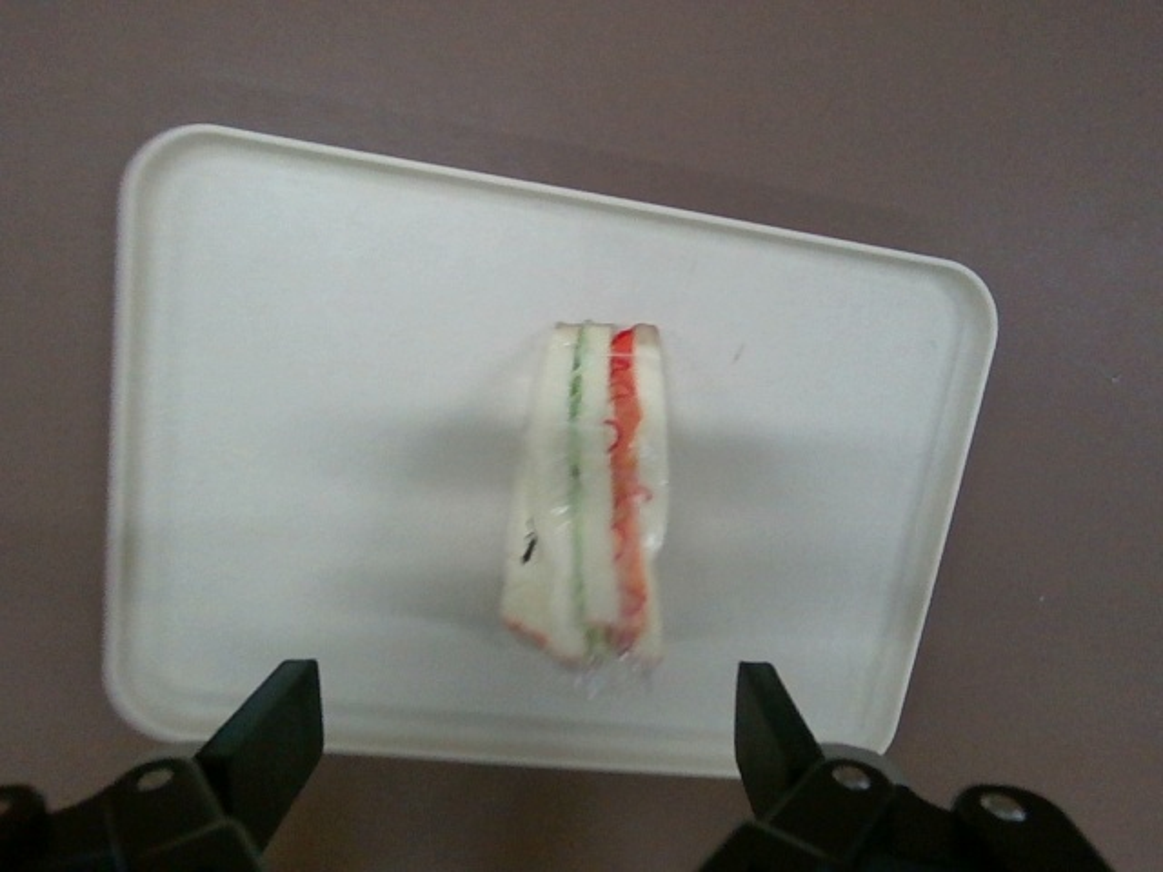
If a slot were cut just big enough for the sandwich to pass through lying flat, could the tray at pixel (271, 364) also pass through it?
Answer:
no
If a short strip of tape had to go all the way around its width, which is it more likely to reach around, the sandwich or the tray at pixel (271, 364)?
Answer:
the sandwich
